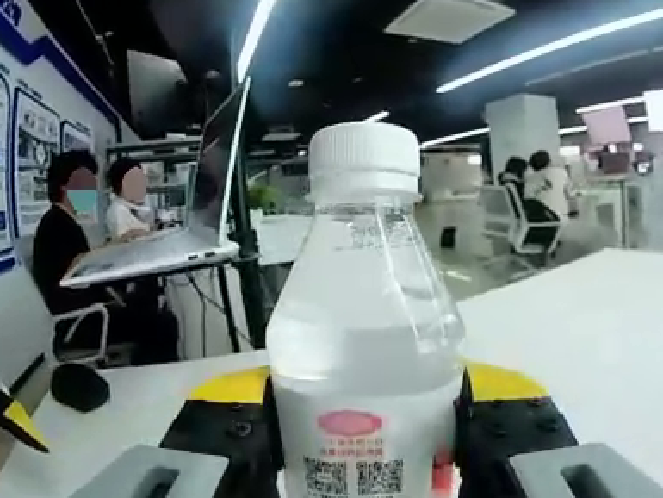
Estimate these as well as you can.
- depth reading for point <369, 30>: 330 cm
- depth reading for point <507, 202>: 279 cm
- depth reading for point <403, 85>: 463 cm
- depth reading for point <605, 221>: 260 cm
